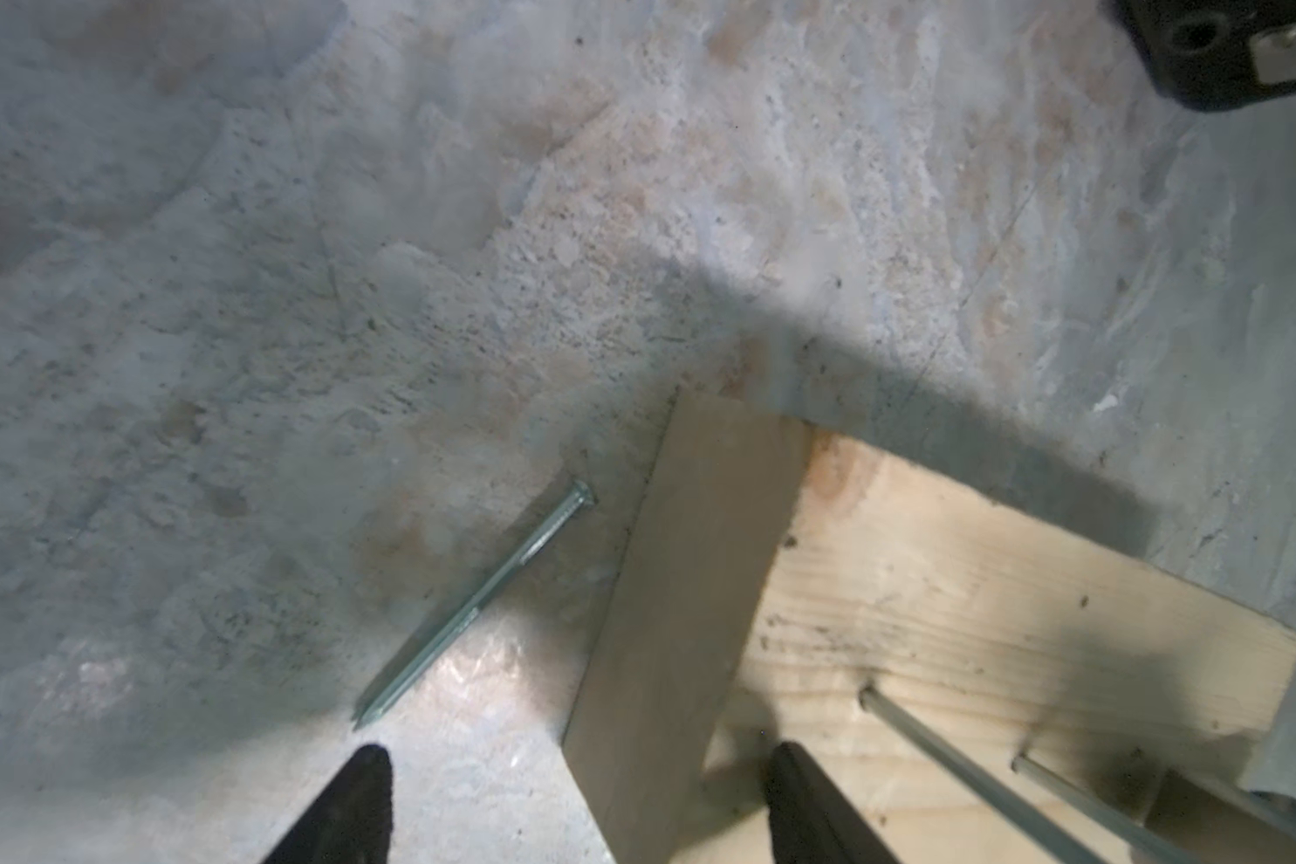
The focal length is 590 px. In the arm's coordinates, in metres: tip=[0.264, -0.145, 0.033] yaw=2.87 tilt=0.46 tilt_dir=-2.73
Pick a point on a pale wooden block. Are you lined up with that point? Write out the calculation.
Pale wooden block: pixel (822, 569)
Going straight down, the gripper lands at: (530, 673)
Error right in the image: about 0.036 m
Error up in the image: about 0.032 m
Image right, in the arm's axes = (cos(yaw), sin(yaw)) = (cos(2.87), sin(2.87)) = (-0.963, 0.268)
Image up, in the arm's axes = (-sin(yaw), cos(yaw)) = (-0.268, -0.963)
Move = error right * image right + error up * image up = 0.036 * (-0.963, 0.268) + 0.032 * (-0.268, -0.963) = (-0.043, -0.021) m
New position = tip + move = (0.264, -0.145) + (-0.043, -0.021) = (0.221, -0.166) m
Distance to move = sqrt((-0.043)^2 + (-0.021)^2) = 0.048 m
Lined up (within 0.02 m)? 0.048 >= 0.02, so no
